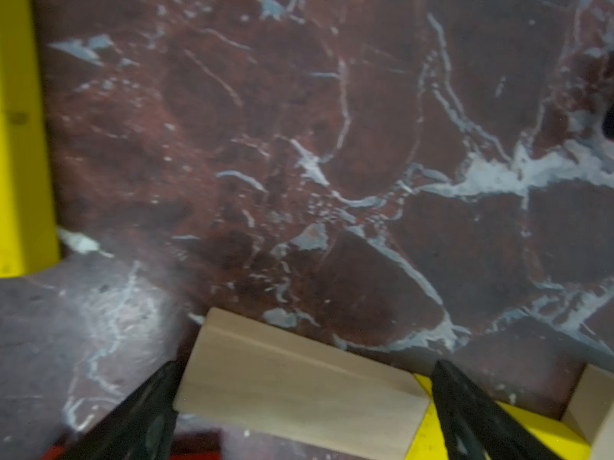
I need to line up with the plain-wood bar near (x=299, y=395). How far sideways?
Left 0.3 cm.

